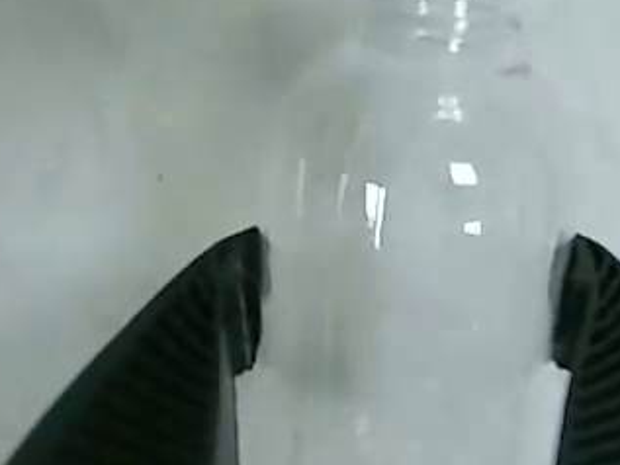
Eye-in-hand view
Looking through the camera, the spot at pixel (218, 59) is about 16.3 centimetres away.
The spot at pixel (210, 344) and the spot at pixel (218, 59) sit about 6.6 centimetres from each other.
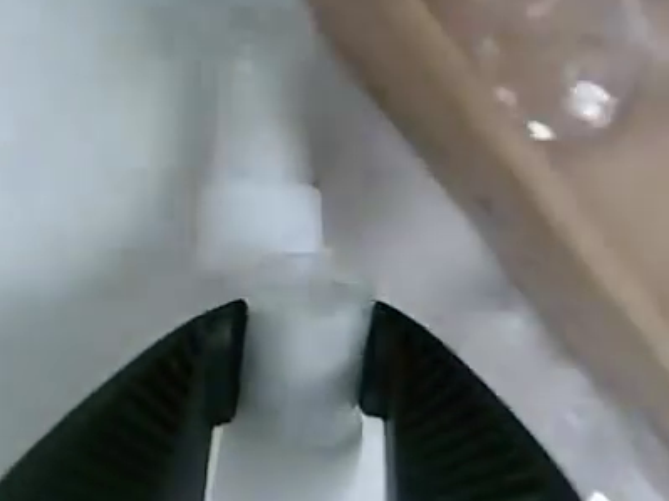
Looking through the camera, the spot at pixel (66, 233) is about 15.2 centimetres away.
The spot at pixel (574, 408) and the spot at pixel (304, 340) sit about 6.2 centimetres from each other.
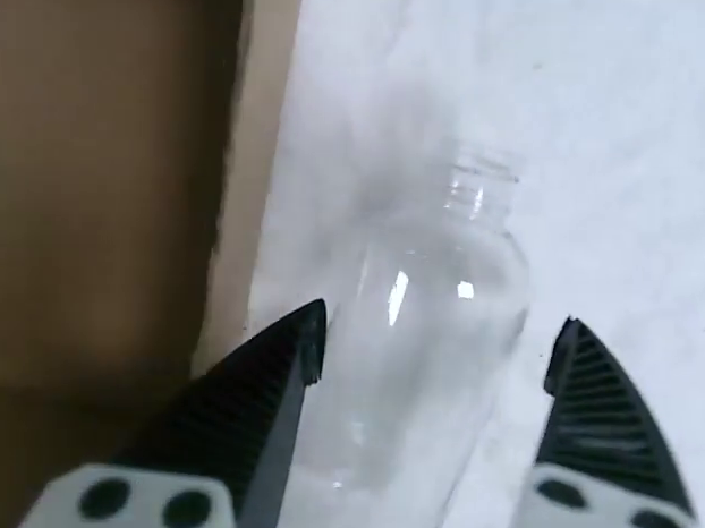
Looking through the camera, the spot at pixel (458, 485) is about 15.5 centimetres away.
The spot at pixel (584, 71) and the spot at pixel (461, 170) sit about 3.7 centimetres from each other.
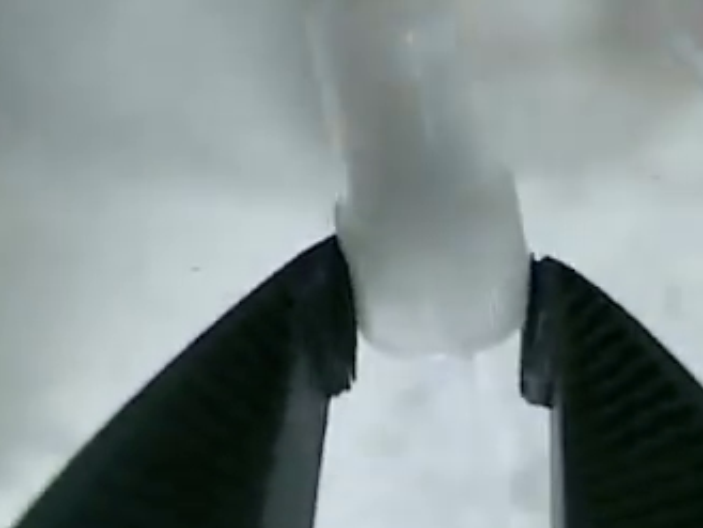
Looking through the camera, the spot at pixel (560, 358) is about 11.7 centimetres away.
The spot at pixel (133, 336) and the spot at pixel (558, 325) sit about 6.6 centimetres from each other.
